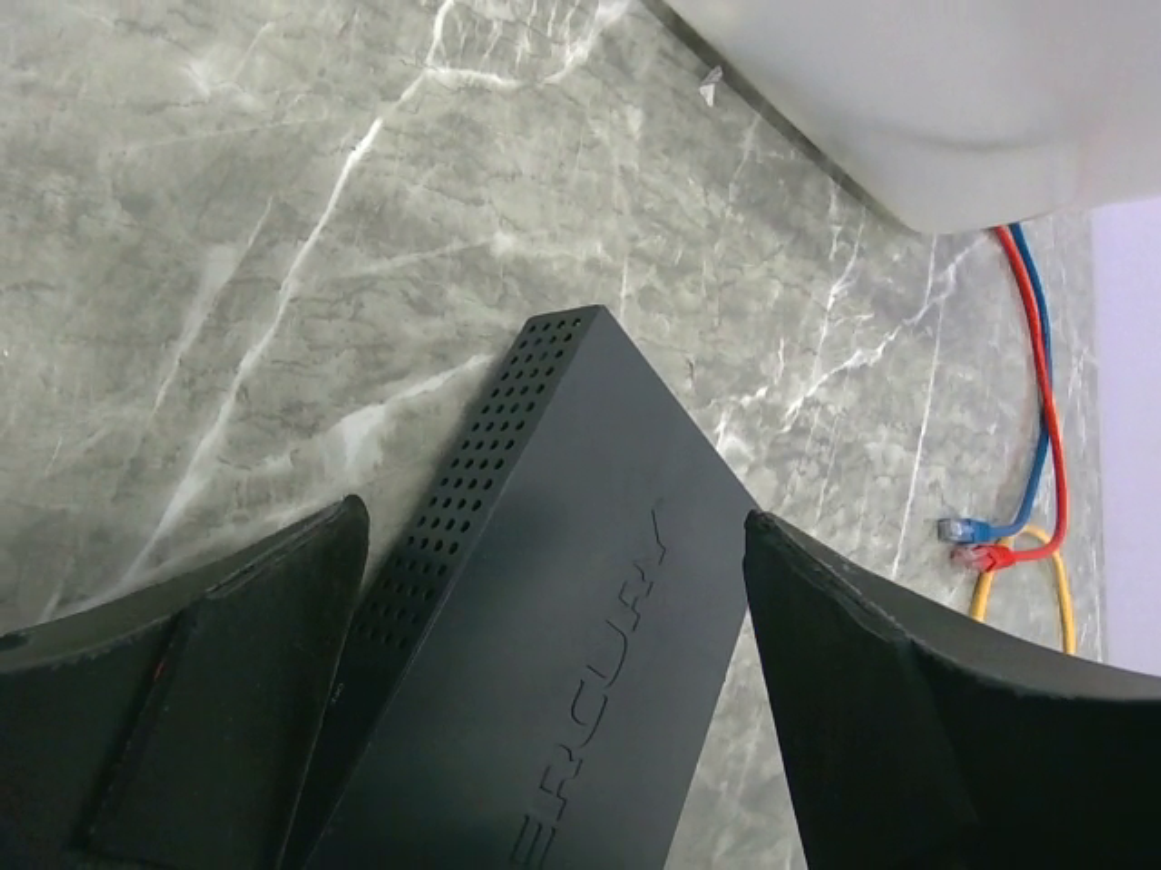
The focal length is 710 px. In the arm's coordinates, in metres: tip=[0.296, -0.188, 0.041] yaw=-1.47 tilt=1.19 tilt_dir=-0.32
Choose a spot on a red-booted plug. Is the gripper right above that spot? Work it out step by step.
Red-booted plug: at (985, 557)
Spot straight below the gripper: (529, 524)
Gap right in the picture ≈ 0.325 m
Gap up in the picture ≈ -0.014 m
Picture right, in the arm's axes = (cos(yaw), sin(yaw)) = (cos(-1.47), sin(-1.47)) = (0.101, -0.995)
Picture up, in the arm's axes = (-sin(yaw), cos(yaw)) = (0.995, 0.101)
Move = gap right × picture right + gap up × picture up = 0.325 × (0.101, -0.995) + (-0.014) × (0.995, 0.101) = (0.019, -0.325) m
New position = tip + move = (0.296, -0.188) + (0.019, -0.325) = (0.315, -0.513) m
Length of the move = √(0.019² + (-0.325)²) = 0.326 m
Lined up (within 0.02 m)? 0.326 ≥ 0.02, so no
